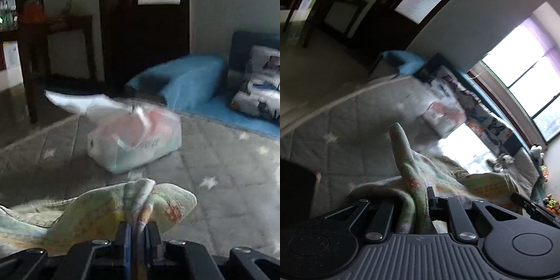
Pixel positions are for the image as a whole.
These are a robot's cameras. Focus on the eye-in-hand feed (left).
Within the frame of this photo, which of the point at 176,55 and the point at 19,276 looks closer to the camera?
the point at 19,276

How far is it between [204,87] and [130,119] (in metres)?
1.179

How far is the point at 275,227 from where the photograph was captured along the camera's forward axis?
0.970 feet

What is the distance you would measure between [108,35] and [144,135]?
2.301 meters

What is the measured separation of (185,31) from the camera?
1988 millimetres

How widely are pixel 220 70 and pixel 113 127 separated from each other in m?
1.386

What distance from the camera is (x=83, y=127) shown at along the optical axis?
1.784 feet

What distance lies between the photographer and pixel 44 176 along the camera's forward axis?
40.1 centimetres

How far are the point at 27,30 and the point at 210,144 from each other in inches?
83.50

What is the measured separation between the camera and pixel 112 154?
38.9 centimetres

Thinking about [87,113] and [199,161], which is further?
[199,161]

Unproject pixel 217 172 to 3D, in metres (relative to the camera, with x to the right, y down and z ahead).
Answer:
(0.107, 0.044, 0.399)

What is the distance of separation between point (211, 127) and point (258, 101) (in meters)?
0.976

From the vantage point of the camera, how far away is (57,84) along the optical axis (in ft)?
9.971

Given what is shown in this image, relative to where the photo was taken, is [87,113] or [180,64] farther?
[180,64]

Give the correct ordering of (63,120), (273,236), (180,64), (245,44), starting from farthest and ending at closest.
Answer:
(245,44) → (180,64) → (63,120) → (273,236)

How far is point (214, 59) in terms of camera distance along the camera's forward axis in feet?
5.232

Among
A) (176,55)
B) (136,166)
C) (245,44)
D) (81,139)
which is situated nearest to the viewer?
(136,166)

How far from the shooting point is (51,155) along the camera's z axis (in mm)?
452

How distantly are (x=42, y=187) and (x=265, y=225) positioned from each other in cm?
28.5

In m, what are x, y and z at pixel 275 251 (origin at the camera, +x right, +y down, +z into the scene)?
(0.140, 0.113, 0.266)

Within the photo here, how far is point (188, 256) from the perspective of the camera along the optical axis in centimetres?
8.4

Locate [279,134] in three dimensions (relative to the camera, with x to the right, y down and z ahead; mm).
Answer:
(616, -32, 1208)
